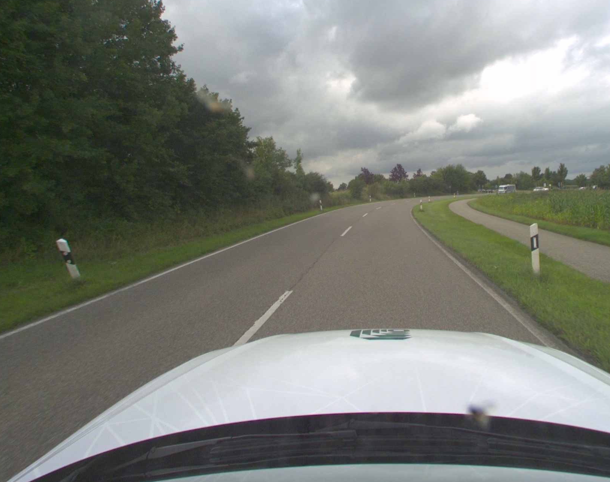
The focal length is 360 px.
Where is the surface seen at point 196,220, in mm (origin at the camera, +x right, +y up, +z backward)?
(-5027, 1060, -19126)

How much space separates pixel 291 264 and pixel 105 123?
333 inches

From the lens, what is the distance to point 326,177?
39783 mm

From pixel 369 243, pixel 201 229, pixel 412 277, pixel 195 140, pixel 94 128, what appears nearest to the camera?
pixel 412 277

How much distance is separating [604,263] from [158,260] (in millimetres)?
11138

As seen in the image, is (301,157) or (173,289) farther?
(301,157)

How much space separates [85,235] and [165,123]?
15.4 ft

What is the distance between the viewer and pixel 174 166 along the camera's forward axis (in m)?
16.4

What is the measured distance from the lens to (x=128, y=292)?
7203 mm

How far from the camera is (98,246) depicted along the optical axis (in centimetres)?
1329

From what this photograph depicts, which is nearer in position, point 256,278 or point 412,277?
point 412,277

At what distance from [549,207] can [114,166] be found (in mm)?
21864

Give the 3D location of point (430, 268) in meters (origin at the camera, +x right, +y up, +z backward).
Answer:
(2.63, -0.58, -7.35)

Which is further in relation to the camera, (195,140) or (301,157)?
(301,157)

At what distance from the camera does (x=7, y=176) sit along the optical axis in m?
10.6

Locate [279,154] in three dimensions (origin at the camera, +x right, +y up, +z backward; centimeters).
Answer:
(-206, 770, -3280)

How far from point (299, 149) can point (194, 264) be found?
103ft

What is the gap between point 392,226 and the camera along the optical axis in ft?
57.7

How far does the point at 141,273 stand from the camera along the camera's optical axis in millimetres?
8539

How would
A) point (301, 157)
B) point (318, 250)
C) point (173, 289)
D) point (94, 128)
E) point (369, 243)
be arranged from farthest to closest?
1. point (301, 157)
2. point (94, 128)
3. point (369, 243)
4. point (318, 250)
5. point (173, 289)

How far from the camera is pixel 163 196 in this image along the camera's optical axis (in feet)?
54.9

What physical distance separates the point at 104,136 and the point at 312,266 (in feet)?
31.7

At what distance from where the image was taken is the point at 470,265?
7360 mm
